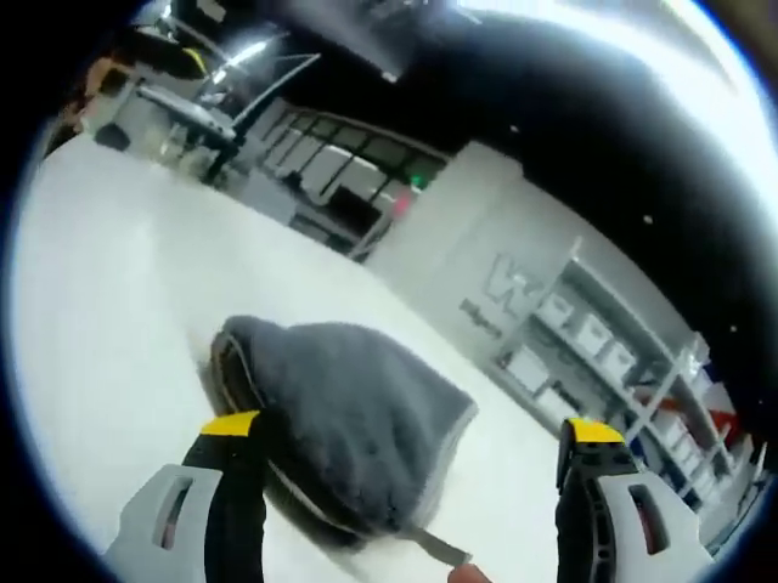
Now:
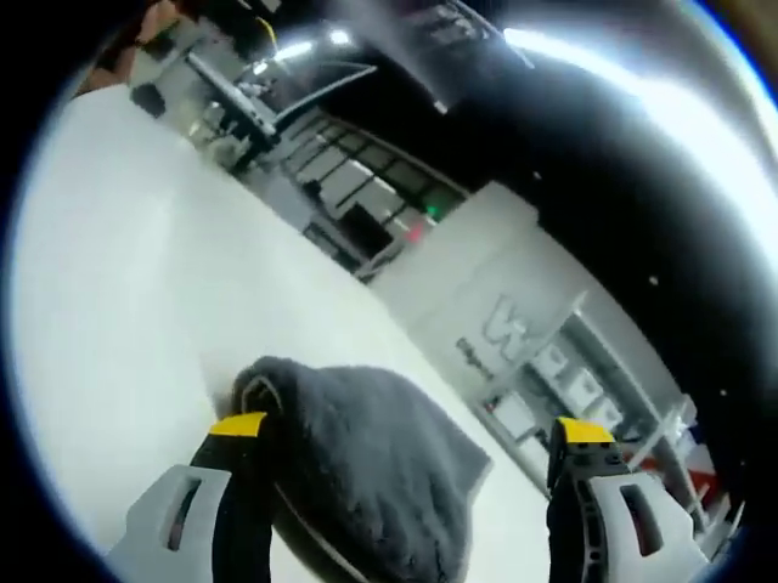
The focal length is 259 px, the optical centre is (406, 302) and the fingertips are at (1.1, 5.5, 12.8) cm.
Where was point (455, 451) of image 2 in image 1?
[431, 394]
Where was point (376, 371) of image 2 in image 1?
[348, 326]
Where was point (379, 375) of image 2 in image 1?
[350, 330]
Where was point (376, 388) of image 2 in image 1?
[343, 339]
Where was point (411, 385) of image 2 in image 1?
[385, 338]
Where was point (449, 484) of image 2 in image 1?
[417, 423]
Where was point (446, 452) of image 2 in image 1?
[420, 395]
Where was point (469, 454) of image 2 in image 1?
[447, 397]
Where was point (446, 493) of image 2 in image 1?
[410, 430]
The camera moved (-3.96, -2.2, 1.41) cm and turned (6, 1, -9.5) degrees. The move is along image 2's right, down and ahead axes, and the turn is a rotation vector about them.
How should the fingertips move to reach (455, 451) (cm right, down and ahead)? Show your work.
In image 1: (431, 394)
Lens distortion: too large to triangulate
Estimated depth ≈ 19.1 cm
Right of the camera ≈ 4.2 cm
Down from the camera ≈ 12.7 cm
From the fingertips = (right, down, depth) − fingertips = (4.2, 12.7, 19.1) − (1.1, 5.5, 12.8) = (3.1, 7.2, 6.3) cm
Between the fingers? no
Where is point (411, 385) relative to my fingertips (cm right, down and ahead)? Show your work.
In image 1: (385, 338)
Lens distortion: small
Corrected for the turn = (385, 338) rotated by (-6, -1, 9.5) degrees = (372, 362)
Shift in x = 372 − 411 = -39 px
Pixels from centre = 372 − 406 = -34 px
Depth = (focal length × move right − pixels from centre × move ahead) ÷ shift = (259 × (-3.96) − (-34) × 1.41) ÷ (-39) = (-1025.64 − (-47.94)) ÷ (-39) = -977.7 ÷ (-39) = 25.1 cm
Right of the camera ≈ 0.5 cm
Down from the camera ≈ 8.4 cm
From the fingertips = (right, down, depth) − fingertips = (0.5, 8.4, 25.1) − (1.1, 5.5, 12.8) = (-0.6, 2.9, 12.3) cm
Between the fingers? no
